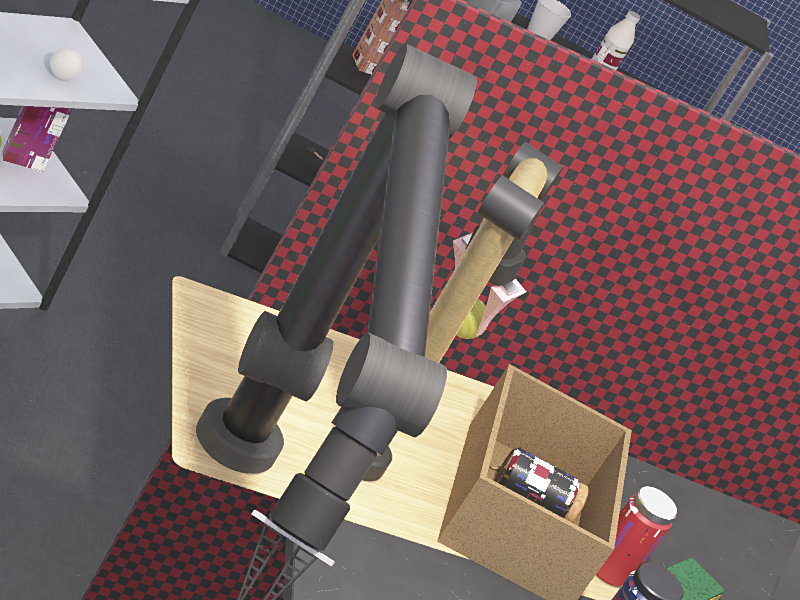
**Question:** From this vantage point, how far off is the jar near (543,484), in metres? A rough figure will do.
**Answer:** ~2.8 m

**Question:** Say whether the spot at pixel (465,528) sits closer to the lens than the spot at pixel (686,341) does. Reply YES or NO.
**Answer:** YES

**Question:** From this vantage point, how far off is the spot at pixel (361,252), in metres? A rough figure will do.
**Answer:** ~2.5 m

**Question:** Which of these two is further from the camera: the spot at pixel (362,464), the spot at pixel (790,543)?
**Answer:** the spot at pixel (790,543)

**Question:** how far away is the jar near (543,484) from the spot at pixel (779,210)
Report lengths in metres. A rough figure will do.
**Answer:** ~0.7 m

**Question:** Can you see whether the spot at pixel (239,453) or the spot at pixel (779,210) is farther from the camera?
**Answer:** the spot at pixel (779,210)

